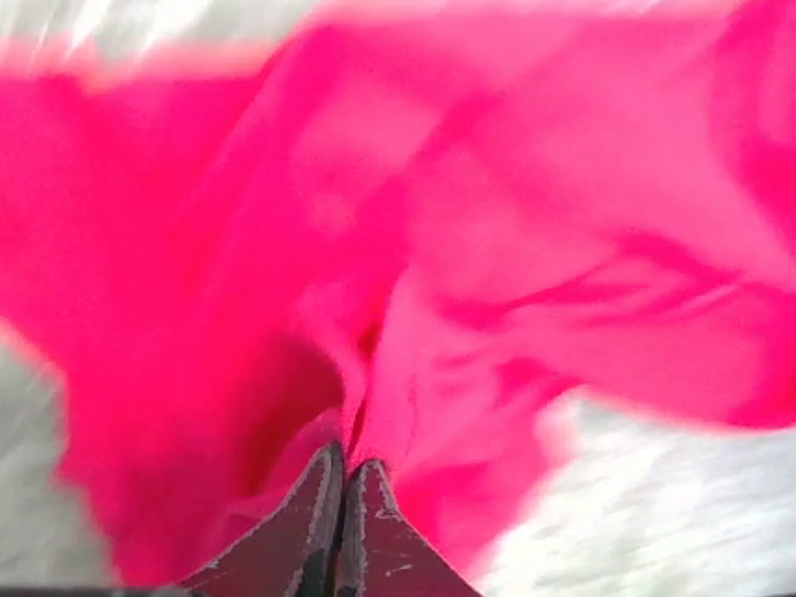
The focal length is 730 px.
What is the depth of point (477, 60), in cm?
31.1
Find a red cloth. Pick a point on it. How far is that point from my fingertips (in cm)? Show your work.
Where the fingertips would meet: pixel (351, 469), depth ≈ 14.9 cm
Red cloth: pixel (380, 237), depth ≈ 30.1 cm
Ahead = object depth - fingertip depth = 30.1 - 14.9 = 15.2 cm
Right of the fingertips ≈ 0.6 cm
Down from the fingertips ≈ -7.8 cm
Distance = √(ahead² + right² + down²) = √(15.2² + 0.6² + (-7.8)²) = 17.1 cm
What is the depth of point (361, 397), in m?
0.28
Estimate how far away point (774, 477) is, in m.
0.50
